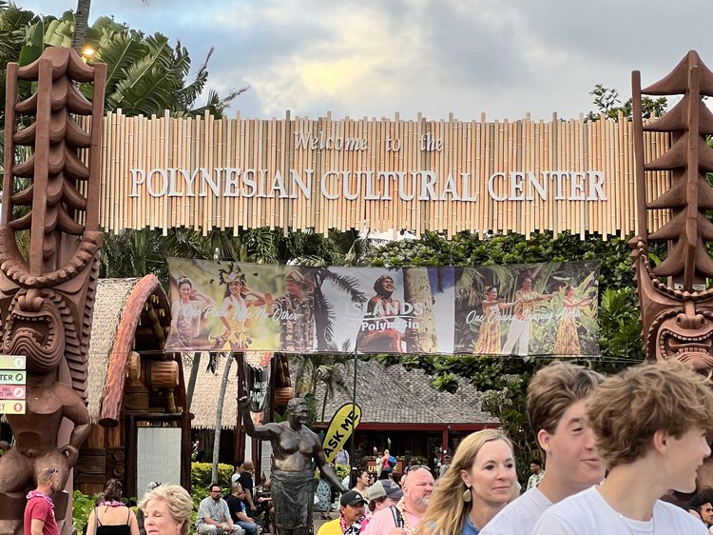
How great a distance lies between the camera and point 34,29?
74.6 ft

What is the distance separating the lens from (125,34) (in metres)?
24.5

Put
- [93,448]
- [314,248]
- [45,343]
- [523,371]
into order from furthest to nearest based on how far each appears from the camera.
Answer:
[314,248] → [523,371] → [93,448] → [45,343]

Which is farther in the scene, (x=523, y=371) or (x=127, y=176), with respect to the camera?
(x=523, y=371)

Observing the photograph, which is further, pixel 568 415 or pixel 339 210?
pixel 339 210

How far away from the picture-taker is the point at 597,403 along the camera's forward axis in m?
2.96

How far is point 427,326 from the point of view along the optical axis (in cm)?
1348

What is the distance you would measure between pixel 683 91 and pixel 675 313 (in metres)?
2.28

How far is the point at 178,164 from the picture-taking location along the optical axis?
40.6 ft

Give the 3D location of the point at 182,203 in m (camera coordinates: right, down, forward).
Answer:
(-1.86, -0.68, 12.37)

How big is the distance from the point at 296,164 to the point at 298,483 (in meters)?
3.38

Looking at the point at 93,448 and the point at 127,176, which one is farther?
the point at 93,448

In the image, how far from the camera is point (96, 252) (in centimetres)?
1132

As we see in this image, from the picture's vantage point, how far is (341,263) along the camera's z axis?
100 ft

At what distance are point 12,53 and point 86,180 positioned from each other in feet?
41.6

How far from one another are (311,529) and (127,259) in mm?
14866

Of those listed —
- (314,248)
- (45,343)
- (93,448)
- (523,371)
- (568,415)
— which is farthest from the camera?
(314,248)

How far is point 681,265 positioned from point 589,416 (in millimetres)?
8885

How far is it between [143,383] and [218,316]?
19.5ft

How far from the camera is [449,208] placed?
1232 centimetres

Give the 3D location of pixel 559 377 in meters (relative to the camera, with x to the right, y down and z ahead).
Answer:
(0.67, 0.36, 3.85)

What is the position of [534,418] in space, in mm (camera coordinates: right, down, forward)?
(592, 501, 3859)

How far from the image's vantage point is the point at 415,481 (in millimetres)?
5941
